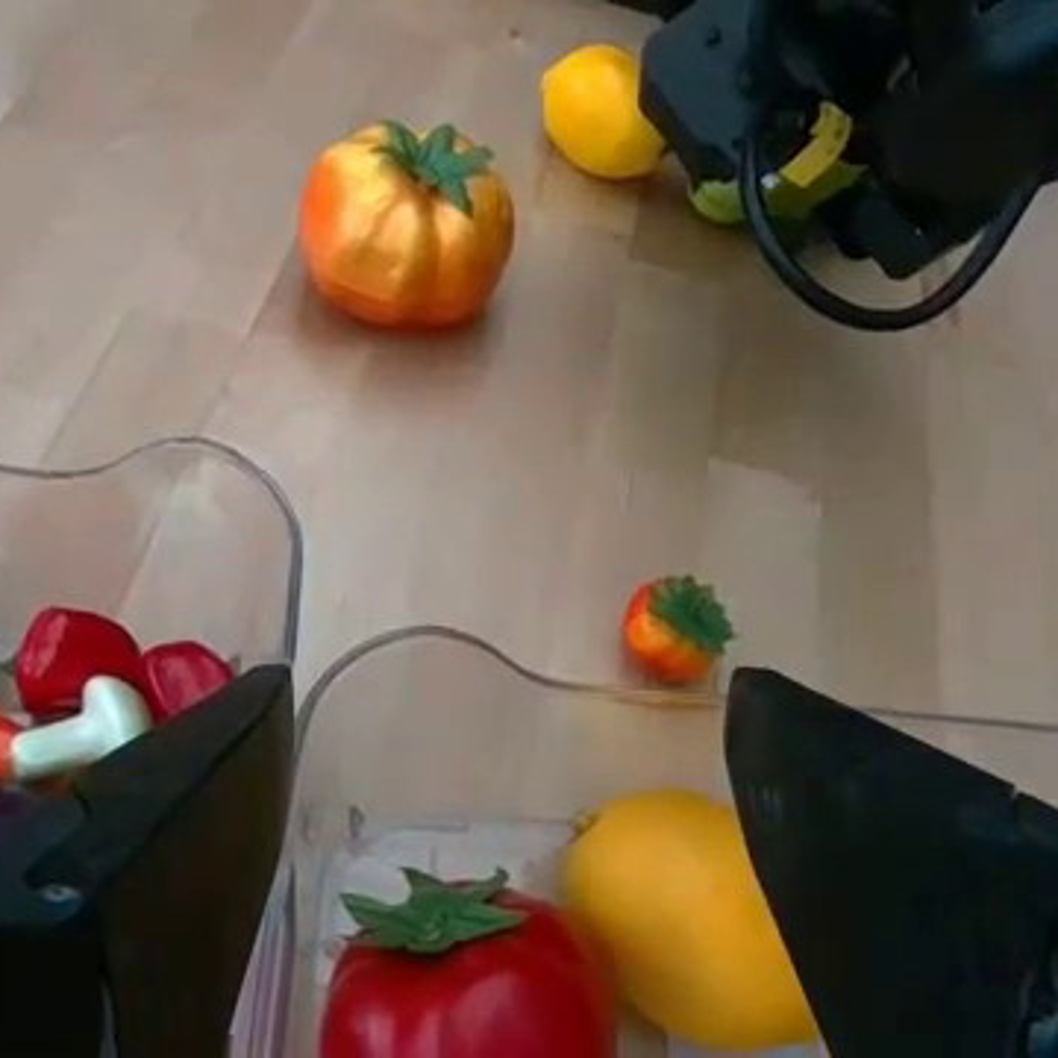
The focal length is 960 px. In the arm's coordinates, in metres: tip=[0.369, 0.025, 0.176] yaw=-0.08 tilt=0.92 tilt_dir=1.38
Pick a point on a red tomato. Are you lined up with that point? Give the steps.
Red tomato: pixel (468, 971)
Spot straight below the gripper: (405, 916)
Offset right in the image ≈ 0.013 m
Offset up in the image ≈ -0.012 m
Image right, in the arm's axes = (cos(yaw), sin(yaw)) = (cos(-0.08), sin(-0.08)) = (0.997, -0.080)
Image up, in the arm's axes = (-sin(yaw), cos(yaw)) = (0.080, 0.997)
Move = offset right × image right + offset up × image up = 0.013 × (0.997, -0.080) + (-0.012) × (0.080, 0.997) = (0.012, -0.013) m
Target = tip + move = (0.369, 0.025) + (0.012, -0.013) = (0.381, 0.012) m
Length of the move = √(0.012² + (-0.013)²) = 0.018 m
Lined up (within 0.02 m)? 0.018 < 0.02, so yes
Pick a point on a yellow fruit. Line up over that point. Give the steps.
Yellow fruit: pixel (665, 897)
Spot straight below the gripper: (405, 916)
Offset right in the image ≈ 0.066 m
Offset up in the image ≈ 0.009 m
Image right, in the arm's axes = (cos(yaw), sin(yaw)) = (cos(-0.08), sin(-0.08)) = (0.997, -0.080)
Image up, in the arm's axes = (-sin(yaw), cos(yaw)) = (0.080, 0.997)
Move = offset right × image right + offset up × image up = 0.066 × (0.997, -0.080) + 0.009 × (0.080, 0.997) = (0.067, 0.004) m
Target = tip + move = (0.369, 0.025) + (0.067, 0.004) = (0.436, 0.029) m
Length of the move = √(0.067² + 0.004²) = 0.067 m
Lined up to begin with (within 0.02 m)? 0.067 ≥ 0.02, so no
